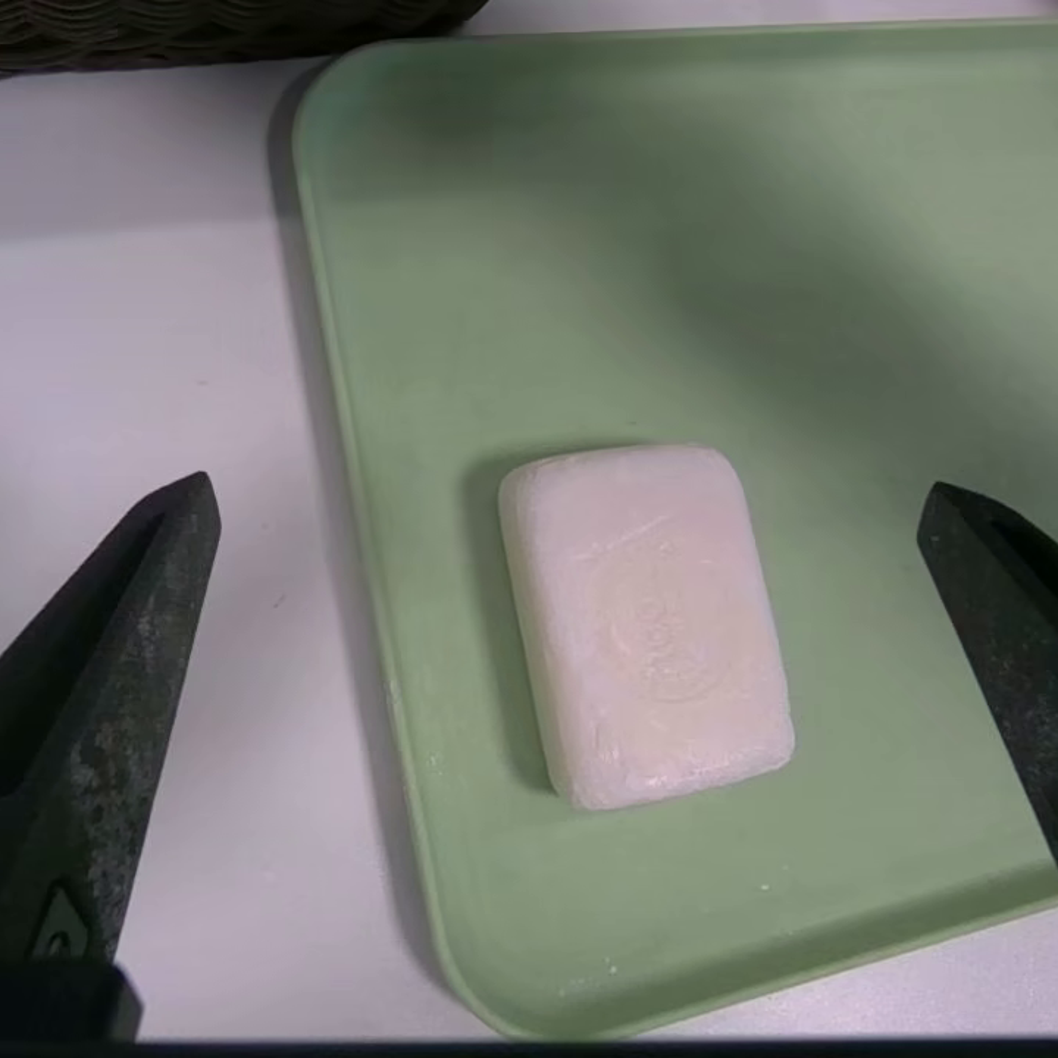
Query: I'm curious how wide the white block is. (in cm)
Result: My estimate is 6.1 cm.
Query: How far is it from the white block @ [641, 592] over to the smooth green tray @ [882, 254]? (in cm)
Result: I'd say 15.0 cm.
